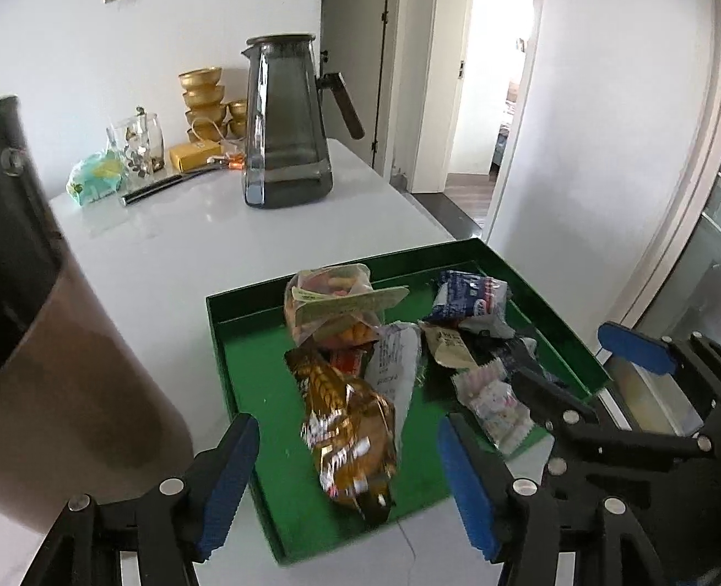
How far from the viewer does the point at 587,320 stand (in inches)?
44.25

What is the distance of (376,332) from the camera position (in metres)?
0.248

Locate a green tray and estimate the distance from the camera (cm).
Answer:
(255, 401), 23.5 cm

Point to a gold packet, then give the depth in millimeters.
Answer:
(349, 434), 143 millimeters

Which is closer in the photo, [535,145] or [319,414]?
[319,414]

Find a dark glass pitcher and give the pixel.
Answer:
[286, 125]

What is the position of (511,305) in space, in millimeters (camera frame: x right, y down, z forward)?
(161, 11, 335)

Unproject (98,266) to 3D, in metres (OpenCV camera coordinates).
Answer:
(-0.344, -0.046, 0.349)

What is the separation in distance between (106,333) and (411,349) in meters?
0.198

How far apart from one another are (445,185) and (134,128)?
2.455 m

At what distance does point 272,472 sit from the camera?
19.6 cm

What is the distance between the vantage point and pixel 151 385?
175 mm

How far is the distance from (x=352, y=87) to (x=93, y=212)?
7.637 feet

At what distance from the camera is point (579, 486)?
80 mm

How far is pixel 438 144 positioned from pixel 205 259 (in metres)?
2.201

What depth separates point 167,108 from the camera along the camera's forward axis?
25.04 inches

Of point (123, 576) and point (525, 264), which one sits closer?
point (123, 576)

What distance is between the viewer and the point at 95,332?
0.113m

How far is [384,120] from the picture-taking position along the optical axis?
2.165 metres

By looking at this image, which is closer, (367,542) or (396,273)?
(367,542)
